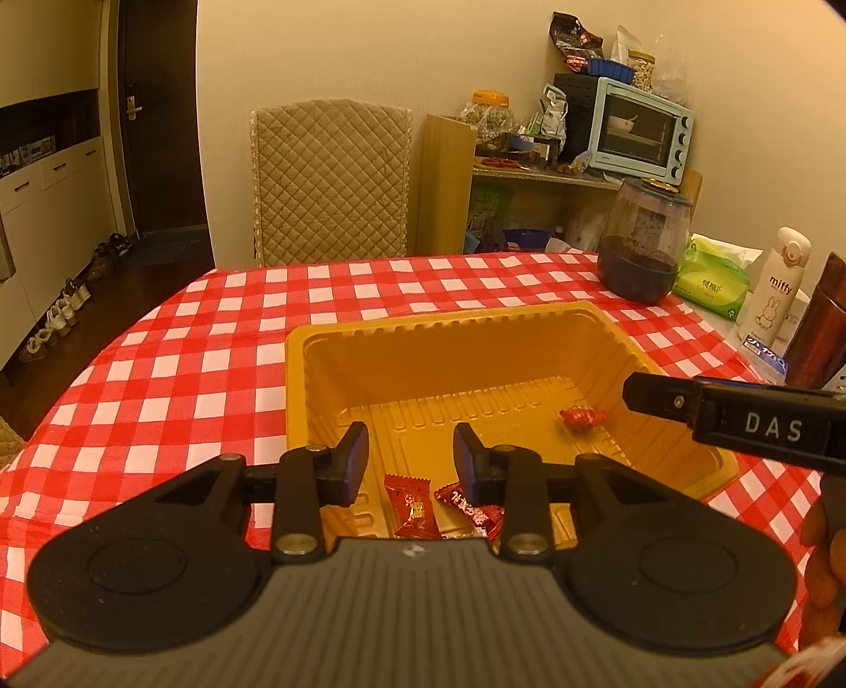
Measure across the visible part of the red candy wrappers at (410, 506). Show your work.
True size ≈ 2.3 cm
Endpoints: (393, 510), (432, 502)
Size in the image = √((432 - 393)² + (510 - 502)²) = 40 px
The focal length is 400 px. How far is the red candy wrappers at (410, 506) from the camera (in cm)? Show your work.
Distance = focal length · true size / size in the image = 400 · 2.3 / 40 = 23.0 cm
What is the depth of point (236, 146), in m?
1.042
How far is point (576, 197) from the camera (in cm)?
124.8
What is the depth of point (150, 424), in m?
0.268
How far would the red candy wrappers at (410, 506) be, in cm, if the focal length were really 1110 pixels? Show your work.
Distance = focal length · true size / size in the image = 1110 · 2.3 / 40 = 63.8 cm
